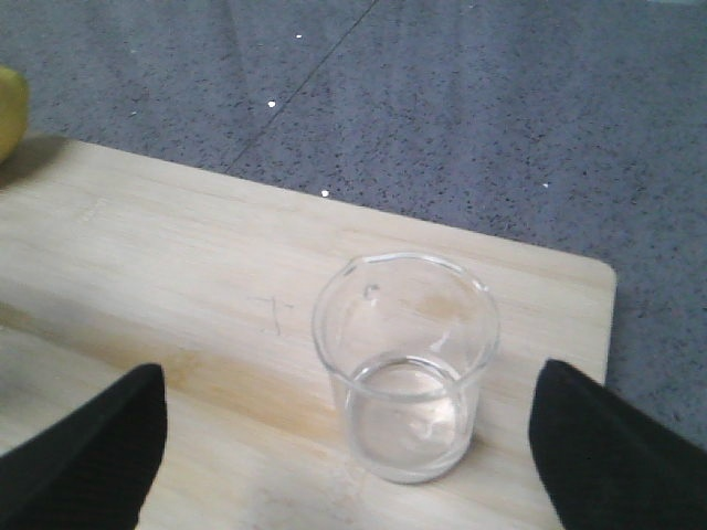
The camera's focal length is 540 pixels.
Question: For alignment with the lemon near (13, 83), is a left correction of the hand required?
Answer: yes

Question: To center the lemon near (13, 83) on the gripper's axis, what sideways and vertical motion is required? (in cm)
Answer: left 17.2, up 5.5

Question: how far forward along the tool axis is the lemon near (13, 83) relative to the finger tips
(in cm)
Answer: 19.3

